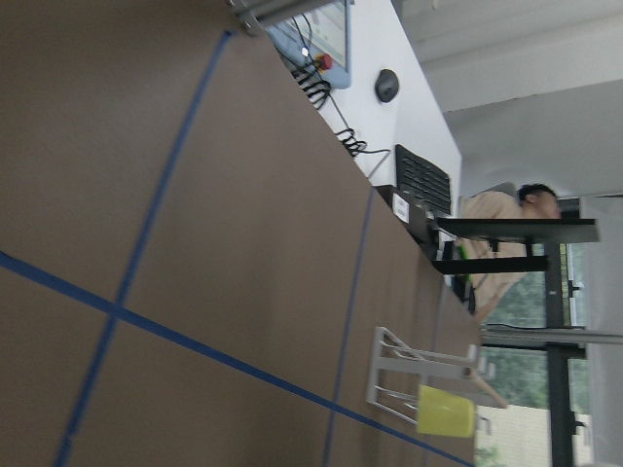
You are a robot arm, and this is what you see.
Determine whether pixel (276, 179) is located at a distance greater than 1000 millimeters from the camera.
No
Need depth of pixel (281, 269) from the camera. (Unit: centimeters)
About 60.0 centimeters.
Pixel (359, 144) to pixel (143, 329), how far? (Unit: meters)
Around 0.586 meters.
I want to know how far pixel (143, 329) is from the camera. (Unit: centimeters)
Its depth is about 42.1 centimeters.
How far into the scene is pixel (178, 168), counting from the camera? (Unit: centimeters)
It's 46.6 centimeters away.
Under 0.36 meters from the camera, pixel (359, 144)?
No
